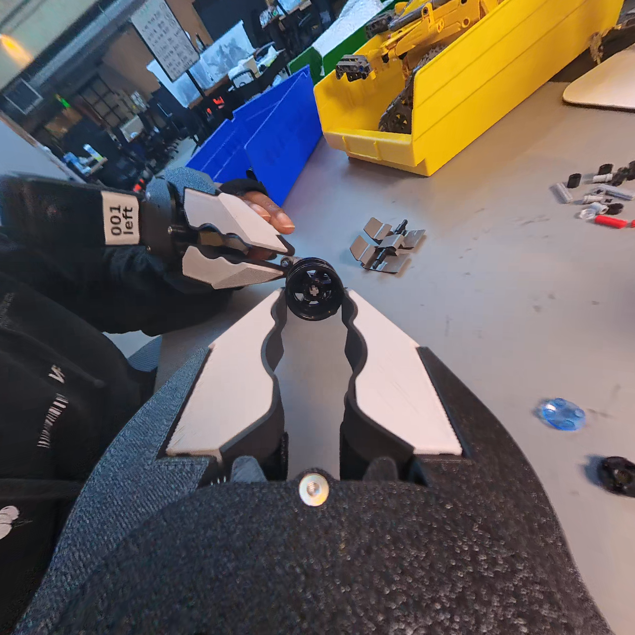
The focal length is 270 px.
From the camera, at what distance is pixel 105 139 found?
359.0cm

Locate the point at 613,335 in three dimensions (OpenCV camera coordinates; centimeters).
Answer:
(16.6, 1.0, 14.9)

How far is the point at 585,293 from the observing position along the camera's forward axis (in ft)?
0.550

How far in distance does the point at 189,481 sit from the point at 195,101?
288.8 cm

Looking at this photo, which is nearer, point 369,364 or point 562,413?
point 369,364

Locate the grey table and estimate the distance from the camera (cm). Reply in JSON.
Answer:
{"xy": [481, 309], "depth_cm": 19.3}

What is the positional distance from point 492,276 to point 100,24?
7.238 m

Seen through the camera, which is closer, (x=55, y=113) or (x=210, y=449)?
(x=210, y=449)

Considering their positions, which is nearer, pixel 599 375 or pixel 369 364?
pixel 369 364

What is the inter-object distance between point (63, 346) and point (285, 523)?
0.325 meters

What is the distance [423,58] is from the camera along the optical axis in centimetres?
29.4

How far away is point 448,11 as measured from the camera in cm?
26.2

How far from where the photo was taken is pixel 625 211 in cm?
18.4

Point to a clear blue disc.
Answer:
(561, 418)

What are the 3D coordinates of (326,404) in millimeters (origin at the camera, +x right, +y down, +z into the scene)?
(7, 68, 208)

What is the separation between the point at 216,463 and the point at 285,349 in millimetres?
201

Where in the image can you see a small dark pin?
(287, 262)

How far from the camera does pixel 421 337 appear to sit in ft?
0.665

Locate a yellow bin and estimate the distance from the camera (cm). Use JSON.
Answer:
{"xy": [446, 113], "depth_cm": 26.4}

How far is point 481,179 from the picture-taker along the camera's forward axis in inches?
10.48

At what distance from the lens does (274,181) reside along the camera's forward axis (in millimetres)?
428
